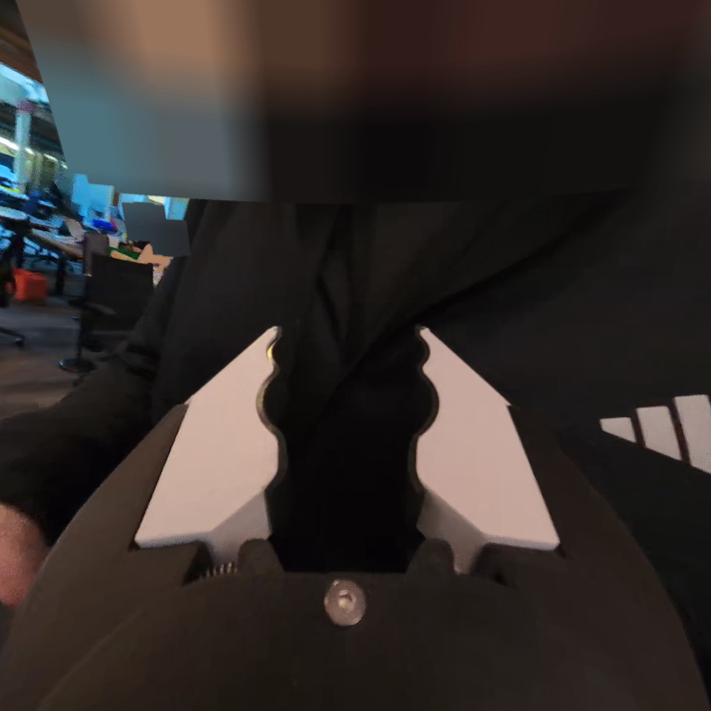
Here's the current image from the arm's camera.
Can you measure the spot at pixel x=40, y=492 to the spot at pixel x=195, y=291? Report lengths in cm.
13.6
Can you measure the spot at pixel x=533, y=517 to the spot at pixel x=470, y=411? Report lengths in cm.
3.0
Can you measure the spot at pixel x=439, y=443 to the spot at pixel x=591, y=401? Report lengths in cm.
8.8
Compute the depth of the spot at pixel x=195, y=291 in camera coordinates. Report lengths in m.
0.228
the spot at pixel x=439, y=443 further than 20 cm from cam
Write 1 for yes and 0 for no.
0
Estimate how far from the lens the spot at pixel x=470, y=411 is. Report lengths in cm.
9.0
